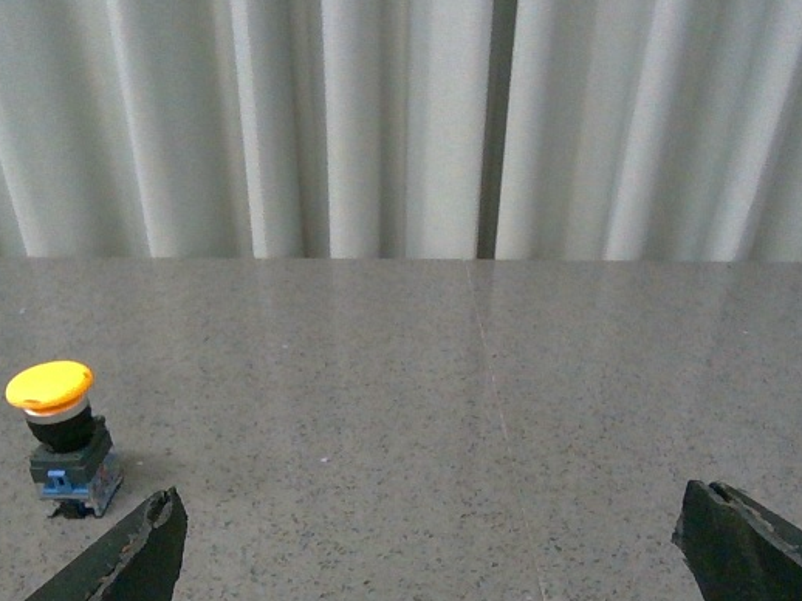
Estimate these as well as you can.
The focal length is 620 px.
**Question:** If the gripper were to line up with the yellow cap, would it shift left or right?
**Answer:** Easy: left.

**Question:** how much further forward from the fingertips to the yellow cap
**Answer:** 17 cm from the fingertips.

